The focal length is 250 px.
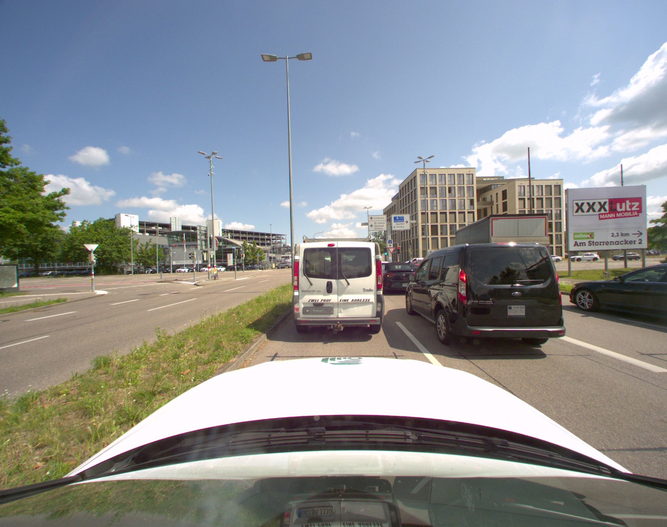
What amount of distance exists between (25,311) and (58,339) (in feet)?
26.2

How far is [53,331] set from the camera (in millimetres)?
6842

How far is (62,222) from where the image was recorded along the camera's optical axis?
22563mm

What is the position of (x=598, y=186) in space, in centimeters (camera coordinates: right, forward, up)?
(1796, 1666, 513)

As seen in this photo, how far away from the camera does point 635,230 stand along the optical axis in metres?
16.6

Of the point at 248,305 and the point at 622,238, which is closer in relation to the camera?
the point at 248,305

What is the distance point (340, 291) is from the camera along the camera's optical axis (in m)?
4.99

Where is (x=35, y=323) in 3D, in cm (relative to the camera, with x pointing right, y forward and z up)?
(-908, 789, -182)

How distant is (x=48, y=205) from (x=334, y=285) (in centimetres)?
3036

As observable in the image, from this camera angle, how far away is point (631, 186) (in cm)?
1650

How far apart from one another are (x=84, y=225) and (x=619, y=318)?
3261 inches

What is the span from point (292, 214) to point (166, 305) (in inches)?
273

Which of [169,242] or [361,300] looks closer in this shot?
[361,300]

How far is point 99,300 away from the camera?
14.3 metres

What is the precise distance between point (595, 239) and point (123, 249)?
242ft

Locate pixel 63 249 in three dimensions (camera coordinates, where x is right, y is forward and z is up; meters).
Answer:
(-53.79, 51.40, 2.79)

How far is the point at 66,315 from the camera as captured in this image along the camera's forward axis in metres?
9.44

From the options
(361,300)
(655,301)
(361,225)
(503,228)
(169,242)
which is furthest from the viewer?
(169,242)

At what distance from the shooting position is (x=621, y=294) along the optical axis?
6342 millimetres

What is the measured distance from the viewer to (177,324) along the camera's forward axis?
6.56m

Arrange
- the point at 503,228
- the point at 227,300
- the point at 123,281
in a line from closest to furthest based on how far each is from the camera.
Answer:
the point at 227,300 < the point at 503,228 < the point at 123,281

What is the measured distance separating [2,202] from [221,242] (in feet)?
188

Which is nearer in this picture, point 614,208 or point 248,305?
point 248,305
